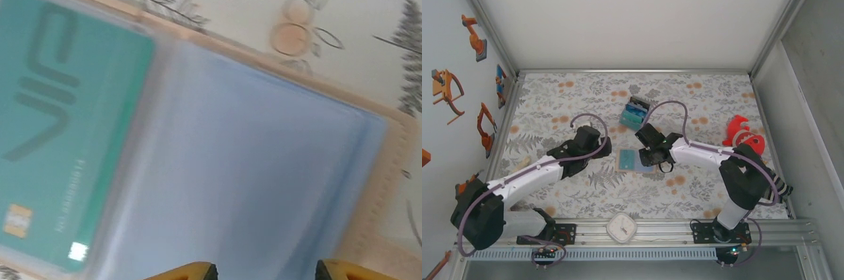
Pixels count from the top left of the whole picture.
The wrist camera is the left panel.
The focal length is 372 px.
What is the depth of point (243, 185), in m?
0.13
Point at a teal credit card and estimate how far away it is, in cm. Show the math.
Pixel: (52, 122)
Opposite edges: (0, 255), (81, 13)
Apparent size = √((81 − 0)² + (255 − 13)²) = 255 px
Actual size ≈ 9.4 cm
Distance = focal length × actual size / apparent size = 372 × 9.4 / 255 = 13.7 cm
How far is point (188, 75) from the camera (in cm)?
12.8
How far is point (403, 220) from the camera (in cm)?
12.8
